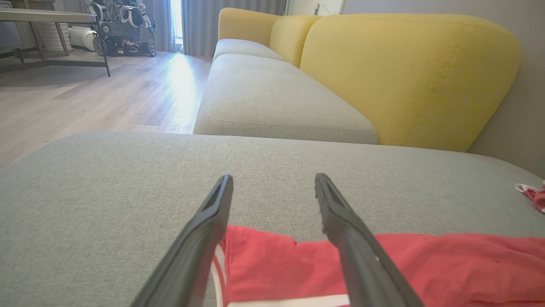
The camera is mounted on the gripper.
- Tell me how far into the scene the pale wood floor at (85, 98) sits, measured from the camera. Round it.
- 132 centimeters
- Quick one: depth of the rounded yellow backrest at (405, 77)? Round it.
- 62 centimeters
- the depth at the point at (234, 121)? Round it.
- 55 centimeters
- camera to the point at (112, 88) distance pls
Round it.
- 153 centimeters
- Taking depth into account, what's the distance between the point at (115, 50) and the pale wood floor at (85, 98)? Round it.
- 162 centimeters
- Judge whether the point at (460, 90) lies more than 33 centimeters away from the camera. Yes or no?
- yes
